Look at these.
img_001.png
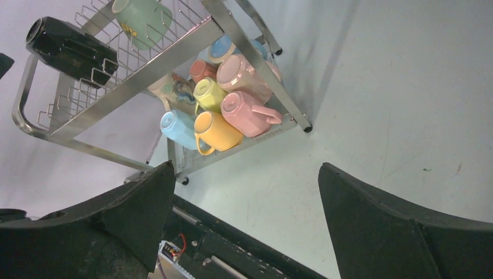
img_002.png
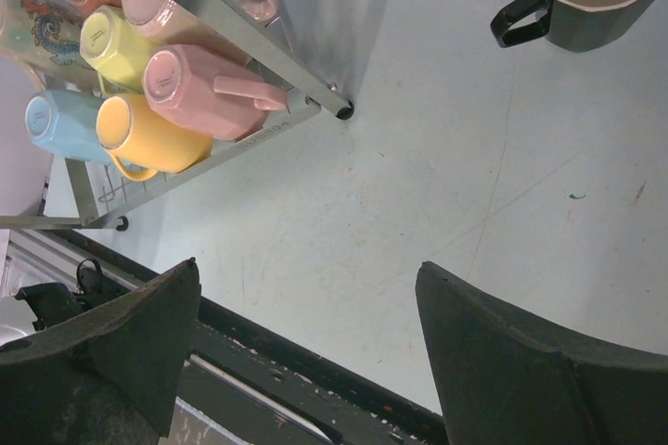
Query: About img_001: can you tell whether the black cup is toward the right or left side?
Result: left
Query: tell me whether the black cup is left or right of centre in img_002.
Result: right
